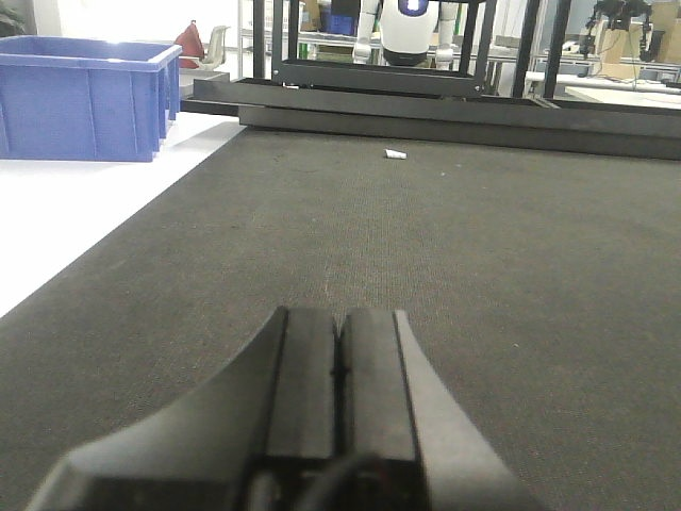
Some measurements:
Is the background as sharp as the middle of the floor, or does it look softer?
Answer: The background looks somewhat softer and less detailed.
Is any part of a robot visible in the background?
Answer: Yes, part of a white robot can be seen at the top of the photo.
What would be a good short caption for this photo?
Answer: Gripper over a dark mat in a robotics lab
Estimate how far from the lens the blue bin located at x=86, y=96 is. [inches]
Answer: roughly 32.4 inches
